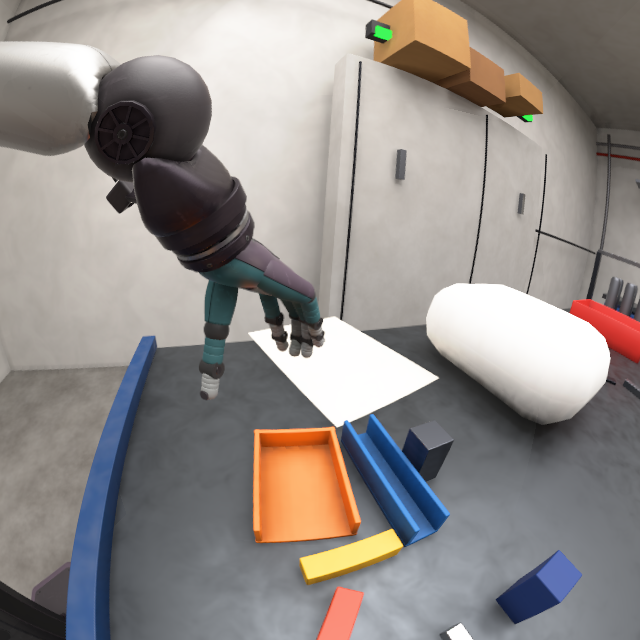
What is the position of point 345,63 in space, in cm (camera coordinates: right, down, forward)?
(17.1, -171.9, 137.3)

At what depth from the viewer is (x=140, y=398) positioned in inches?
19.93

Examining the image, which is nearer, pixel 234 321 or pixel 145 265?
pixel 145 265

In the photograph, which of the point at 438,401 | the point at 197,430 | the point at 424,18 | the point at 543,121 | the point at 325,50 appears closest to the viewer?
the point at 197,430

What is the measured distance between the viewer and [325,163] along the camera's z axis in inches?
77.96

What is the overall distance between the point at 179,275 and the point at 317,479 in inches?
77.31

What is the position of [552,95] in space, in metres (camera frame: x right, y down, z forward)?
(3.558, -3.436, 2.350)

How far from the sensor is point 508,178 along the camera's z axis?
2.136m

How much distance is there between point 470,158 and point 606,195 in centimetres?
443.7

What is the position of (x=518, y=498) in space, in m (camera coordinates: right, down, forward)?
(0.321, 0.289, 0.321)

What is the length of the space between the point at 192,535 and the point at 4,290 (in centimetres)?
279.7

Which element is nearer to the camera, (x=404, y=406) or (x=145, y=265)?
(x=404, y=406)

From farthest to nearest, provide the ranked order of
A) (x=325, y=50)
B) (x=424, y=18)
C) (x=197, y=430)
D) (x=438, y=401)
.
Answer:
(x=325, y=50) → (x=424, y=18) → (x=438, y=401) → (x=197, y=430)

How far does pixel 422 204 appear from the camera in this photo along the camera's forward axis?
195.1 centimetres

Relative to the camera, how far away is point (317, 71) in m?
1.641

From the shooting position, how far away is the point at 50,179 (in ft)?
4.163

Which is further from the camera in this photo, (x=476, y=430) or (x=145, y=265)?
(x=145, y=265)

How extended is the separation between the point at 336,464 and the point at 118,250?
212.5cm

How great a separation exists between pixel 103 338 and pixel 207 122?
2.465 metres

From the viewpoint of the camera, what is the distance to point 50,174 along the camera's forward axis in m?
1.253

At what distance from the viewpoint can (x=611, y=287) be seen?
44.12 inches

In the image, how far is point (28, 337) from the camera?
1579 millimetres

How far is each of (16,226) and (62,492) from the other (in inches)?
78.35
